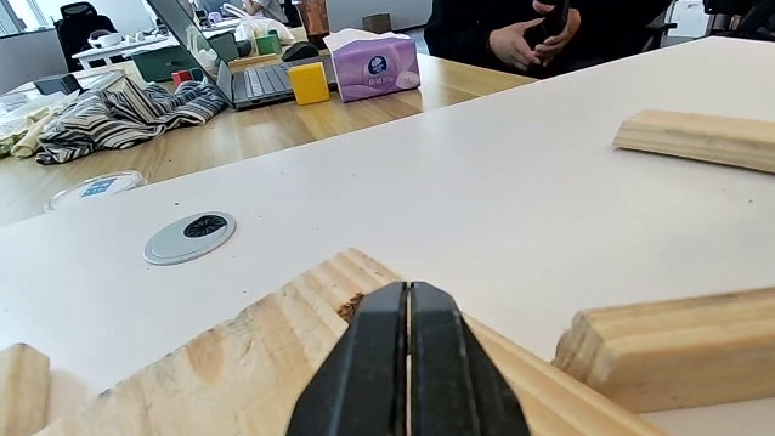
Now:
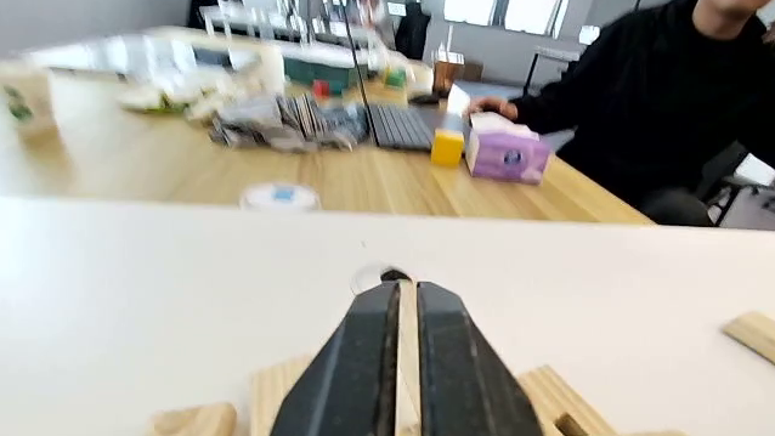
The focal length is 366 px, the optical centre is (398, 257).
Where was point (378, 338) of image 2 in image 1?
on the gripper
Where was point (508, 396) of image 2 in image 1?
on the gripper
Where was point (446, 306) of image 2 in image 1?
on the gripper
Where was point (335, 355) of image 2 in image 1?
on the gripper
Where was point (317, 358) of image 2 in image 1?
on the gripper
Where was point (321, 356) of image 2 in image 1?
on the gripper
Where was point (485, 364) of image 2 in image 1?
on the gripper
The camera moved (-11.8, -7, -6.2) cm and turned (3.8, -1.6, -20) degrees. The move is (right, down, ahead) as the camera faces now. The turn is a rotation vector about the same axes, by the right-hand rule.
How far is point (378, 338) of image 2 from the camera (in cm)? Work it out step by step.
Match in image 1: it moves with the camera, so can't triangulate
Depth by eye ~ 6.9 cm
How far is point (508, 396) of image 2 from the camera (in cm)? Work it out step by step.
Match in image 1: it moves with the camera, so can't triangulate
Depth by eye ~ 6.0 cm
